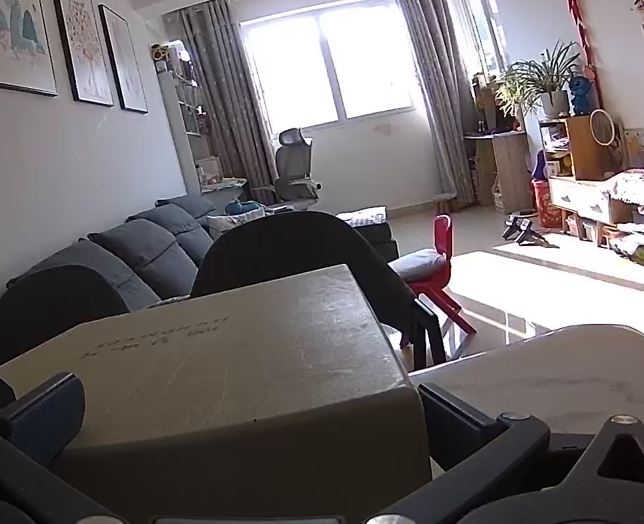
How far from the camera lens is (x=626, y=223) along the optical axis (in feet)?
8.032

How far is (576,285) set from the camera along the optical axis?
234.7cm

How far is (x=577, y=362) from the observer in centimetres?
39.9

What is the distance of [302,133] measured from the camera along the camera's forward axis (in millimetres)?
4589

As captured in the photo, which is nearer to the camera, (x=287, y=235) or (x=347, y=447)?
(x=347, y=447)

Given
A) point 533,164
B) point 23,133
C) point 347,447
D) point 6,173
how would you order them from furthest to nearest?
1. point 533,164
2. point 23,133
3. point 6,173
4. point 347,447

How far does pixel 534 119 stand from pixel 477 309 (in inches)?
72.12

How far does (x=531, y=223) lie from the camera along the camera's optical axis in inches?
127.35

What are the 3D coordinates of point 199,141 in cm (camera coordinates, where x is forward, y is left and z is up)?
(425.9, 106.8, 108.0)

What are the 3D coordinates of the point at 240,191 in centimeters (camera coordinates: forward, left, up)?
(403.9, 66.5, 57.8)

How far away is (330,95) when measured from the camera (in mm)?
4551

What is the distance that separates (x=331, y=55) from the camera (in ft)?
14.622

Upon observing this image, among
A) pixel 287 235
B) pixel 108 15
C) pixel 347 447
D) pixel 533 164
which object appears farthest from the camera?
pixel 533 164

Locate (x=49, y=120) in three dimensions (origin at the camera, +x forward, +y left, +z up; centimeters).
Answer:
(168.4, 104.4, 56.4)

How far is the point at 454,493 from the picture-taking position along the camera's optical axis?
0.226 feet

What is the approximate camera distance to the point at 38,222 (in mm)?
1487

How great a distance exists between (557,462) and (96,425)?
0.107 meters

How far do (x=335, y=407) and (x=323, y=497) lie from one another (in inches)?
0.86

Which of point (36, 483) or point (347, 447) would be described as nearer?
point (36, 483)

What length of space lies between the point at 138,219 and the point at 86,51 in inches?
35.30

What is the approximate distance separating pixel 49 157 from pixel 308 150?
110.90 inches

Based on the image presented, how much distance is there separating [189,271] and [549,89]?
255.5 cm

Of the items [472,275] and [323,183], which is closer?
[472,275]
